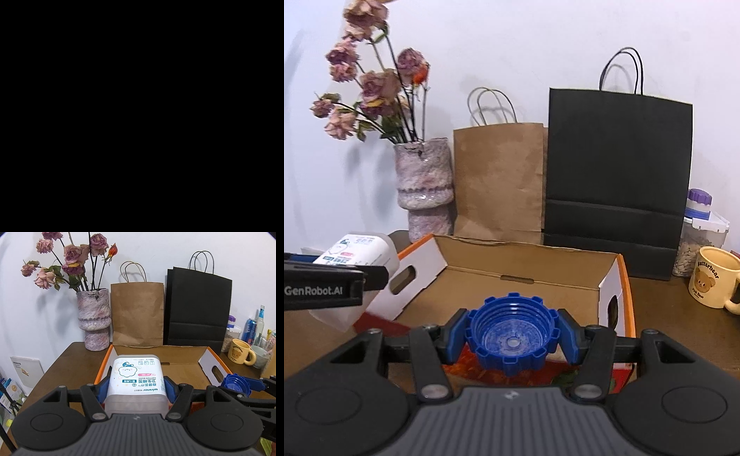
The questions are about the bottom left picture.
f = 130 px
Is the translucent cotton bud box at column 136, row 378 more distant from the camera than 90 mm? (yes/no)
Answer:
yes
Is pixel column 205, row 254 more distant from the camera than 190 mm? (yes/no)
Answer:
yes
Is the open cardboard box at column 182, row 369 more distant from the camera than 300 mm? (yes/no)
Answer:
yes
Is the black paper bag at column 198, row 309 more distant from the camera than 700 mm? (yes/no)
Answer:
no
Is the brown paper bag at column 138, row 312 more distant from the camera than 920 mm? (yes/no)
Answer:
no
